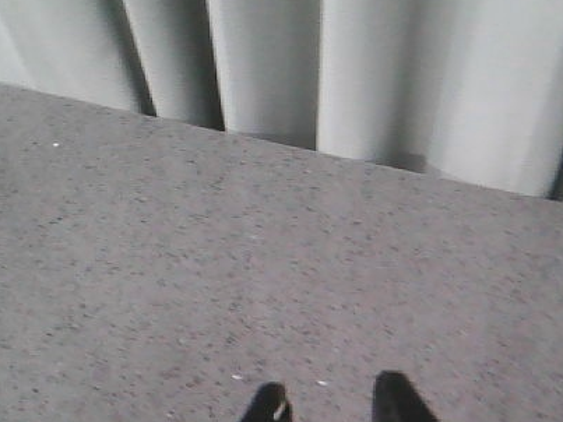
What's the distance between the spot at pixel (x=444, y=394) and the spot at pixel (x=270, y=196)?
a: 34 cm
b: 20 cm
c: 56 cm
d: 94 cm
b
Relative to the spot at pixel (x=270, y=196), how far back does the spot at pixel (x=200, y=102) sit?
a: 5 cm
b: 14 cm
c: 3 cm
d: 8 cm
d
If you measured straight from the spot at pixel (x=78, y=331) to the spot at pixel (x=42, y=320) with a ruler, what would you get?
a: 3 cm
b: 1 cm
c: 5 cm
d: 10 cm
a
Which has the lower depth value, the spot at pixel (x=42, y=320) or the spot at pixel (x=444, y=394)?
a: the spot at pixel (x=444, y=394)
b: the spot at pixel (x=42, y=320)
a
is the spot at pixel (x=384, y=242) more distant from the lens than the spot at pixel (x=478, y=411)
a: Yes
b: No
a
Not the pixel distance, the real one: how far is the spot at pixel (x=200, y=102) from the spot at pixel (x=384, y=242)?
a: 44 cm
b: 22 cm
b
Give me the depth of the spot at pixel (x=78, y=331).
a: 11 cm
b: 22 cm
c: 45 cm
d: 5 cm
c
